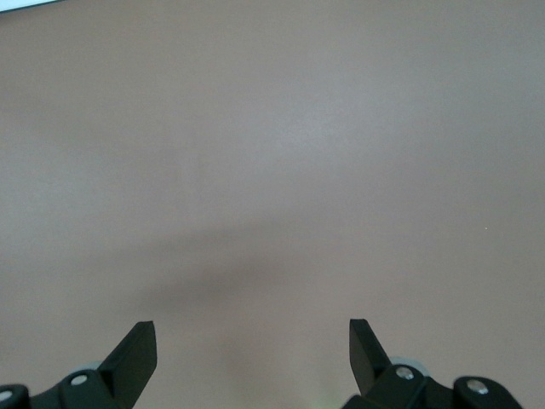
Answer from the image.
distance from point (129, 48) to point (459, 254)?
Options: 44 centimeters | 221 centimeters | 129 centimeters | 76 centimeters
76 centimeters
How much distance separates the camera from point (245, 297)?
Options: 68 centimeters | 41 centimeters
68 centimeters
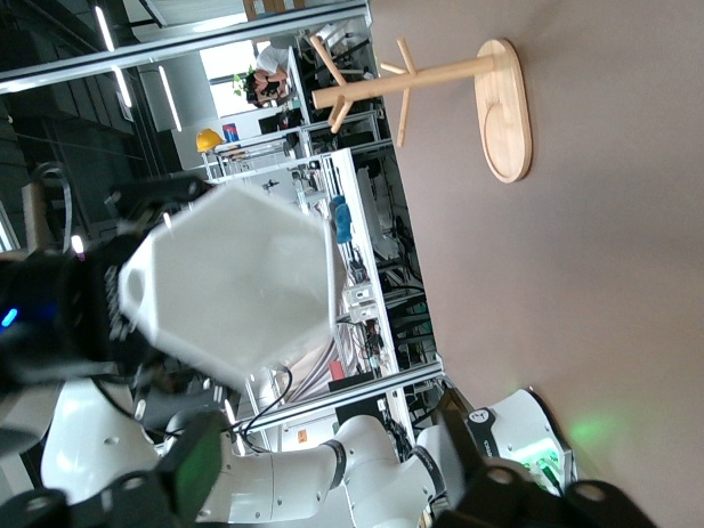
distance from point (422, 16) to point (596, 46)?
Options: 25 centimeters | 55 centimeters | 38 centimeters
55 centimeters
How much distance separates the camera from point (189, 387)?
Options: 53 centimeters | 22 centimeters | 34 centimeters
34 centimeters
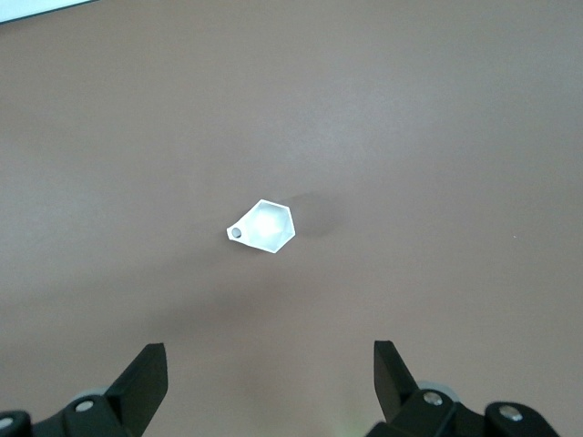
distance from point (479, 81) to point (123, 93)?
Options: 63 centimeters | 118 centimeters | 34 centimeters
63 centimeters
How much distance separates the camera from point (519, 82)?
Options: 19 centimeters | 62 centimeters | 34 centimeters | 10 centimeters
62 centimeters
